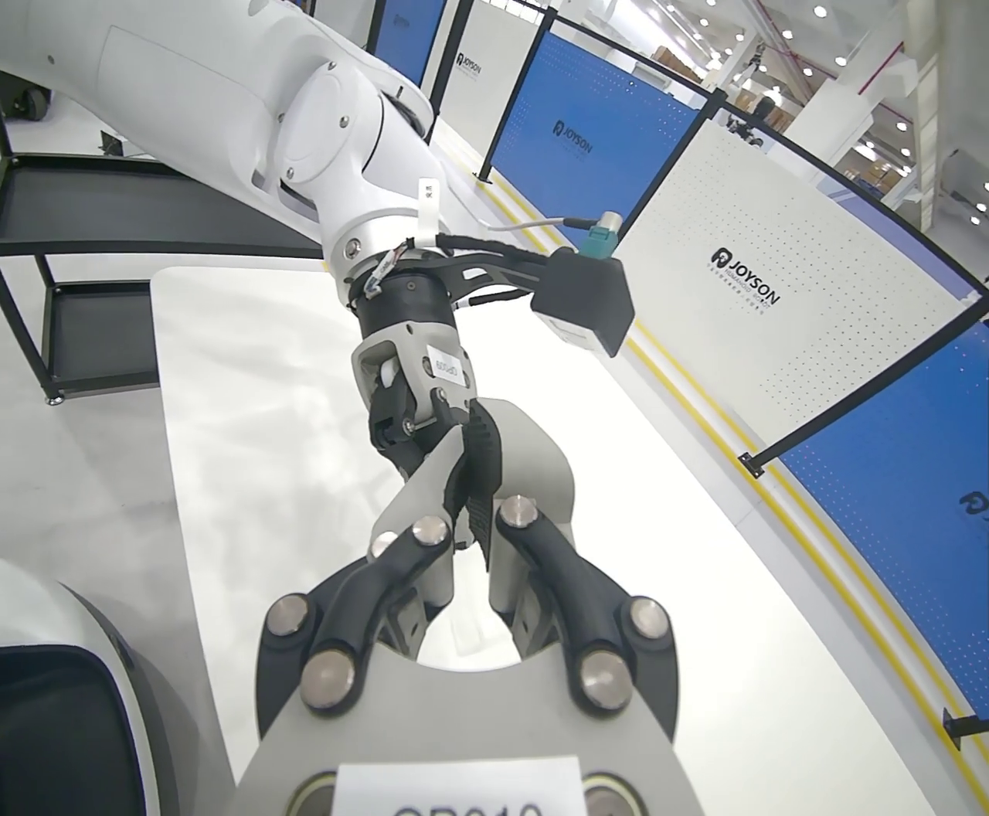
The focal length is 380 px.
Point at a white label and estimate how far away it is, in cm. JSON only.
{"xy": [506, 786], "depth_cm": 4.7}
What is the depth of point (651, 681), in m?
0.061
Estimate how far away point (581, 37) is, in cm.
190.0
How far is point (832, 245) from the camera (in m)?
1.345
